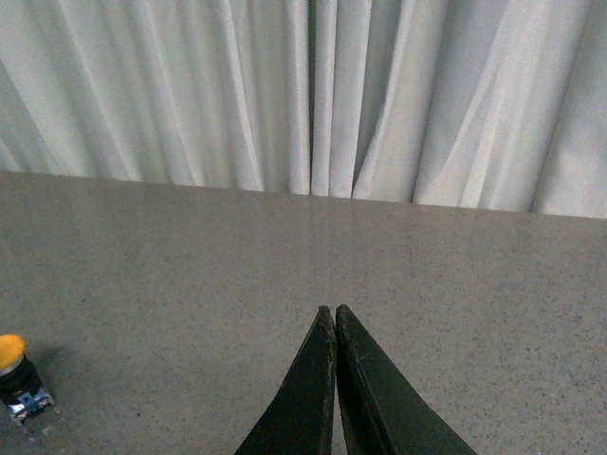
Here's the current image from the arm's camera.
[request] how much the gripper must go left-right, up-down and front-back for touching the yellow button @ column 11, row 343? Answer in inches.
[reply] Head 9.8 inches left, 6.5 inches down and 5.7 inches forward.
